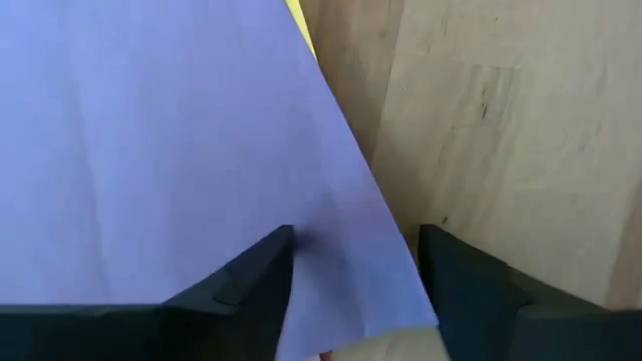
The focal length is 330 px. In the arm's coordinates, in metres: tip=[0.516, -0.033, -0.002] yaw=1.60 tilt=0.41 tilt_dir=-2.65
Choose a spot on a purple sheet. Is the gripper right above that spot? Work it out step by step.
Purple sheet: pixel (179, 148)
Where the gripper would land: (353, 239)
Gap right in the image ≈ -0.057 m
Gap up in the image ≈ 0.031 m
Image right, in the arm's axes = (cos(yaw), sin(yaw)) = (cos(1.60), sin(1.60)) = (-0.029, 1.000)
Image up, in the arm's axes = (-sin(yaw), cos(yaw)) = (-1.000, -0.029)
Move = gap right × image right + gap up × image up = -0.057 × (-0.029, 1.000) + 0.031 × (-1.000, -0.029) = (-0.029, -0.058) m
Target = tip + move = (0.516, -0.033) + (-0.029, -0.058) = (0.487, -0.091) m
Length of the move = √((-0.029)² + (-0.058)²) = 0.065 m
Lined up (within 0.02 m)? 0.065 ≥ 0.02, so no
